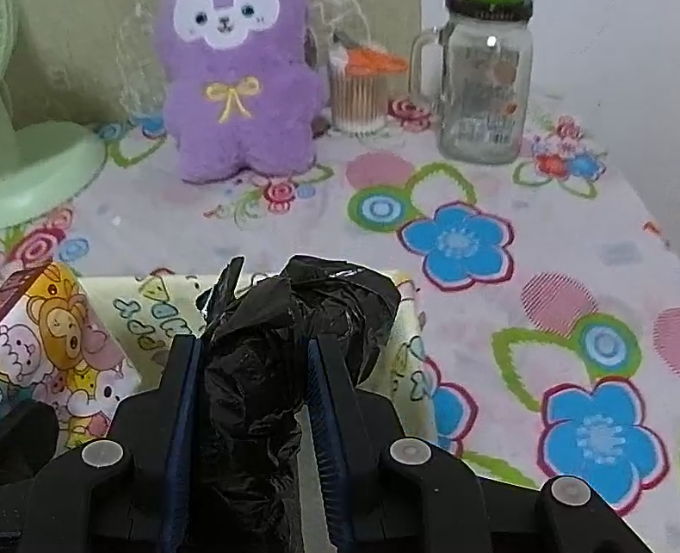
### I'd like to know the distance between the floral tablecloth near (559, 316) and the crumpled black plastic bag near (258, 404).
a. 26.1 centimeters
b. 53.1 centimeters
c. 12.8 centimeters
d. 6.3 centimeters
a. 26.1 centimeters

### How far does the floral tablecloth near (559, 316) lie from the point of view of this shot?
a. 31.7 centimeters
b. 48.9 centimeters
a. 31.7 centimeters

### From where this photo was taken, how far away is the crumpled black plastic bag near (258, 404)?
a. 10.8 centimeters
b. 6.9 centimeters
a. 10.8 centimeters

